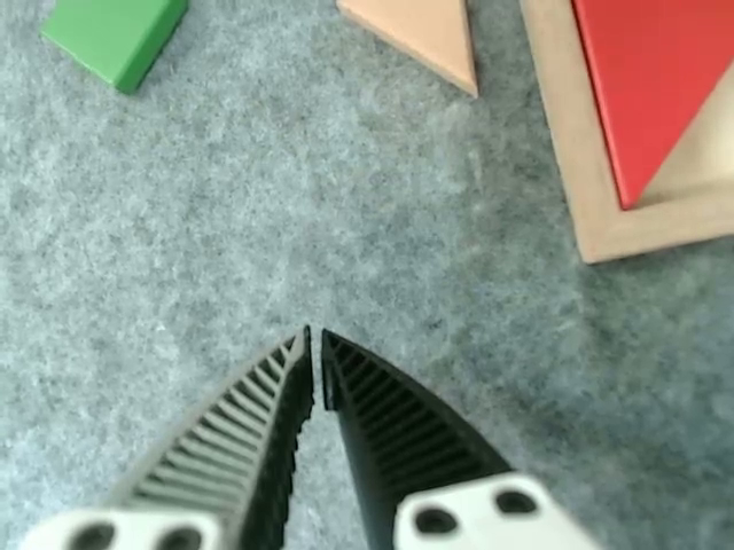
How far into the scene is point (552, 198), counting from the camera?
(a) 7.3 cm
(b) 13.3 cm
(b) 13.3 cm
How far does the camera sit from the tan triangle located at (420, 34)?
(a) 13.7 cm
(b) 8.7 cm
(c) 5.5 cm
(a) 13.7 cm
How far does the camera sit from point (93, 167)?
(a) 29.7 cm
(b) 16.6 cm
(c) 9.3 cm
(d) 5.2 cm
(b) 16.6 cm
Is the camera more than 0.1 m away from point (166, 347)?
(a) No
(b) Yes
(b) Yes
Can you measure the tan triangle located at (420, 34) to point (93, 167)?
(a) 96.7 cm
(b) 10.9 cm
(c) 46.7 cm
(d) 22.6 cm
(b) 10.9 cm
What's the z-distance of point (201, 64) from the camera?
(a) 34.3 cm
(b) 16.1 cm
(b) 16.1 cm
